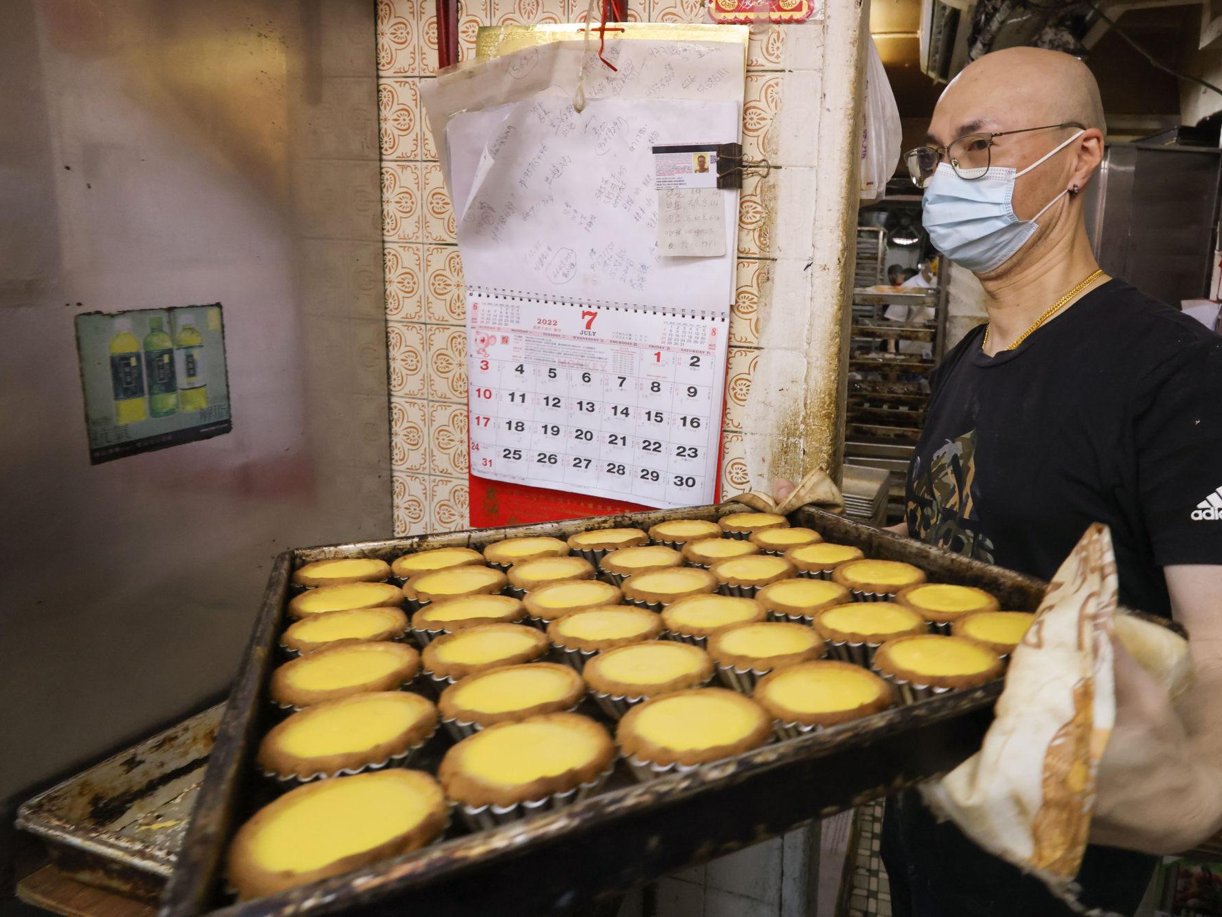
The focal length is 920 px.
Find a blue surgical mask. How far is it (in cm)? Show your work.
Pixel: (979, 214)
Edge pixels: (932, 240), (1083, 132)
Size in pixels = √((1083 − 932)² + (240 − 132)²) = 186 px
Actual size ≈ 15.9 cm
Depth = focal length × actual size / size in pixels = 920 × 15.9 / 186 = 78.6 cm
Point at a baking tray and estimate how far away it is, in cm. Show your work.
Pixel: (127, 810)
Edge pixels: (61, 868), (221, 716)
Size in pixels = √((221 − 61)² + (868 − 716)²) = 221 px
Actual size ≈ 16.4 cm
Depth = focal length × actual size / size in pixels = 920 × 16.4 / 221 = 68.3 cm
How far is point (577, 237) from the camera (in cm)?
87.2
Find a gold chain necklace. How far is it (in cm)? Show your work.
Pixel: (1045, 313)
Edge pixels: (985, 353), (1103, 272)
Size in pixels = √((1103 − 985)² + (353 − 272)²) = 143 px
Actual size ≈ 11.7 cm
Depth = focal length × actual size / size in pixels = 920 × 11.7 / 143 = 75.3 cm
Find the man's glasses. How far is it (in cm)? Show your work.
Pixel: (963, 154)
Edge pixels: (907, 170), (1083, 124)
Size in pixels = √((1083 − 907)² + (170 − 124)²) = 182 px
Actual size ≈ 15.7 cm
Depth = focal length × actual size / size in pixels = 920 × 15.7 / 182 = 79.4 cm
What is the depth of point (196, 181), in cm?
77.5
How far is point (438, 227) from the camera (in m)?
0.942
